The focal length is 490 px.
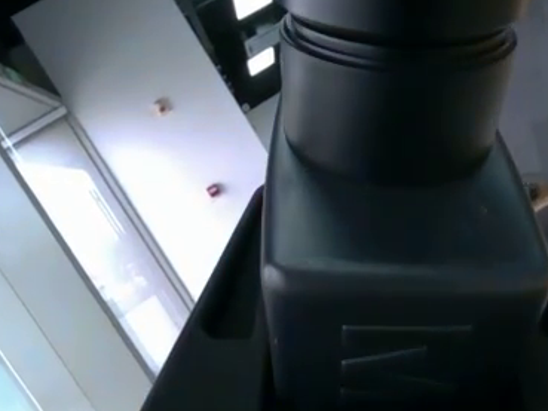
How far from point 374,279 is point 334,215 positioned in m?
0.011

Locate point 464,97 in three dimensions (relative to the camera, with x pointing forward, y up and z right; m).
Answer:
(0.060, 0.014, 0.025)

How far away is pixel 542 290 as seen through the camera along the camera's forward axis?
5.6 centimetres

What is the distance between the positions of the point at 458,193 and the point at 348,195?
0.016 metres

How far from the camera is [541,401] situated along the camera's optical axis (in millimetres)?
65

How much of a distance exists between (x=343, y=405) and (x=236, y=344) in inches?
0.76

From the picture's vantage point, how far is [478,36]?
56 millimetres

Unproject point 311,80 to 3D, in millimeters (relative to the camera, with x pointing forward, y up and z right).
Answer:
(64, 17, 5)

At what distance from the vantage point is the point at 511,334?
6.0 centimetres

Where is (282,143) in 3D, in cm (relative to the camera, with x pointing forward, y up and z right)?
(7.7, 1.0, 0.2)

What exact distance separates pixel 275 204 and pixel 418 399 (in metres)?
0.037

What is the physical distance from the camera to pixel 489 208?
0.064m

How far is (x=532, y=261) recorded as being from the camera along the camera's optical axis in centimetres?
5.7

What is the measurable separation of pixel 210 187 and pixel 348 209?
3.730 metres

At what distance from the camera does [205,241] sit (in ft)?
12.366

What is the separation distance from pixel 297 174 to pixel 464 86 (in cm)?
2.6

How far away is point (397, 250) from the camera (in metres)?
0.059

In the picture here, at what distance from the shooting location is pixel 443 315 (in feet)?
0.192
